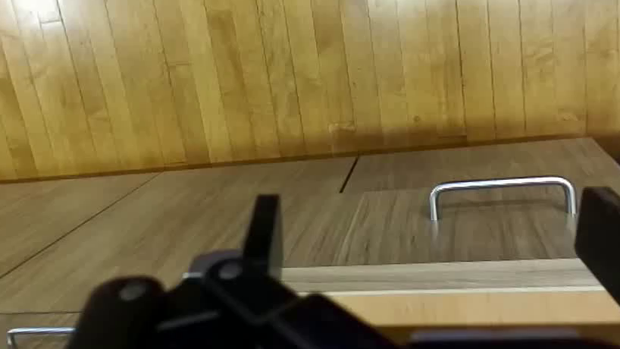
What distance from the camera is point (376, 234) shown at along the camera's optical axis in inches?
17.52

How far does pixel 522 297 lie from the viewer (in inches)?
18.42

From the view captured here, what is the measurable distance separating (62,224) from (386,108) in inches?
25.77

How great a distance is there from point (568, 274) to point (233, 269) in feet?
1.054

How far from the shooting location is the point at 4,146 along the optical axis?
138.4 cm

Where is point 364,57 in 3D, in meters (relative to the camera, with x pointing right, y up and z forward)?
(0.114, 0.243, 1.142)

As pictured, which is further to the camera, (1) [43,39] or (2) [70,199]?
(1) [43,39]

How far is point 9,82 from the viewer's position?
4.373 ft

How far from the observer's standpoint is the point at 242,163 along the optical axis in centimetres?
125.6

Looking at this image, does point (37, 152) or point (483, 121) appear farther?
point (37, 152)

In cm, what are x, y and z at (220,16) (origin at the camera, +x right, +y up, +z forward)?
(-19.0, 33.7, 117.8)

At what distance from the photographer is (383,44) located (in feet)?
3.699

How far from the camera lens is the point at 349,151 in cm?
120.0

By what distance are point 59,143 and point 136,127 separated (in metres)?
0.211

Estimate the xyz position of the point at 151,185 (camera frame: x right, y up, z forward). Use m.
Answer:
(-0.316, -0.021, 1.126)

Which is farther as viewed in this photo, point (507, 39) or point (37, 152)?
point (37, 152)

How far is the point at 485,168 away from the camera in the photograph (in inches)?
37.48

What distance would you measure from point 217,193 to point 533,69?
2.165 feet

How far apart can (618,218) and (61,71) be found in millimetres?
1349

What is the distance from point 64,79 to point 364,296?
1120 mm

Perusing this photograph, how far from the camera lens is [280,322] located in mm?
94
